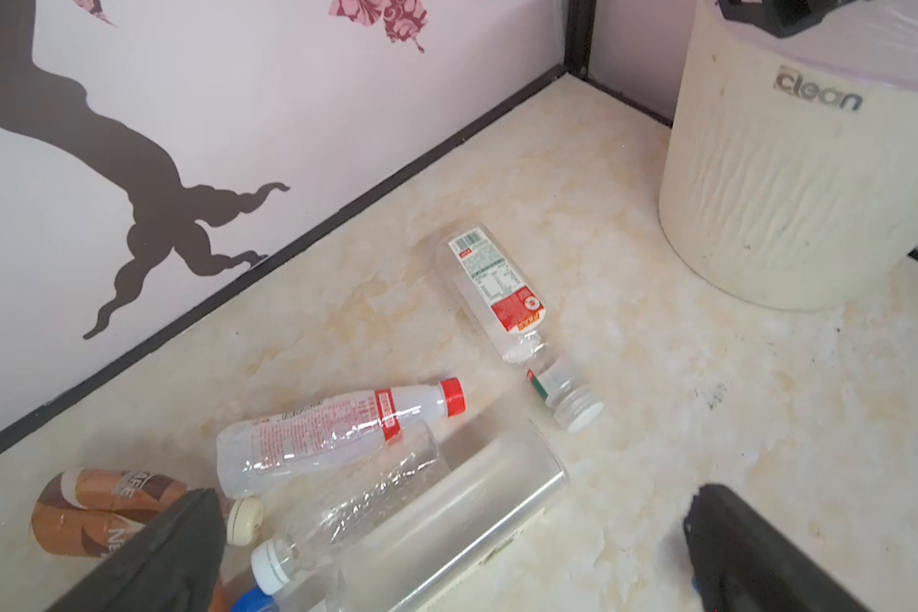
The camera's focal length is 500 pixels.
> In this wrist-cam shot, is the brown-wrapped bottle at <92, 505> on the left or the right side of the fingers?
Looks like left.
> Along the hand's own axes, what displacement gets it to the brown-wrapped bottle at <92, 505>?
Shift 27.0 cm left, 25.3 cm down and 19.4 cm forward.
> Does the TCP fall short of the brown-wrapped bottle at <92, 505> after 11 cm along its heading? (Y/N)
Y
